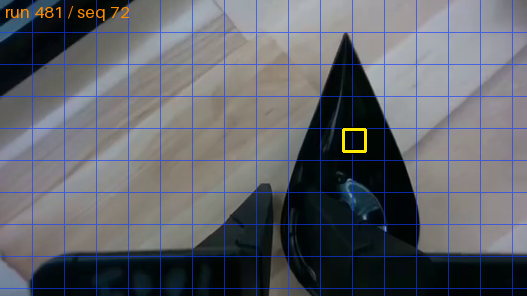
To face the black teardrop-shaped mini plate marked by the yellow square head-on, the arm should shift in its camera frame up.
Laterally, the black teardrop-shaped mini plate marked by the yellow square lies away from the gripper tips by 2 centimeters right.
